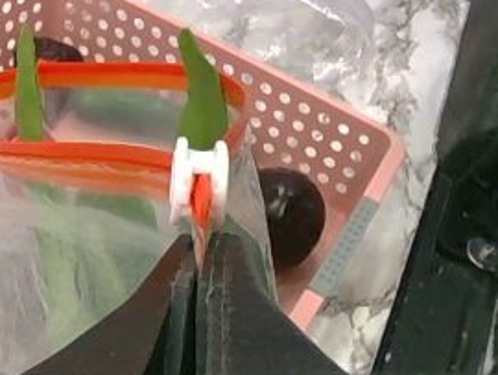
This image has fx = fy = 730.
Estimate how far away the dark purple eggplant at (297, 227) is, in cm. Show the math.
Actual span ≈ 5.7 cm
Edge pixels: (288, 170), (303, 262)
Apparent span = √((303 − 288)² + (262 − 170)²) = 93 px
Depth = focal length × actual span / apparent span = 730 × 5.7 / 93 = 44.7 cm
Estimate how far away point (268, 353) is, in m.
0.08
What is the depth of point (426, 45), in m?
0.69
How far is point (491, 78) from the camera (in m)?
0.11
